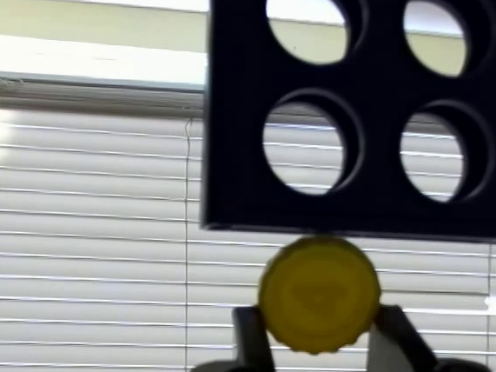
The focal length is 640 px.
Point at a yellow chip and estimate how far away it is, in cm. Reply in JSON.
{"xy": [319, 289], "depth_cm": 15.8}
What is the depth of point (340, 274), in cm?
15.8
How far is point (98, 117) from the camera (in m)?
0.624
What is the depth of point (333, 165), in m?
0.656
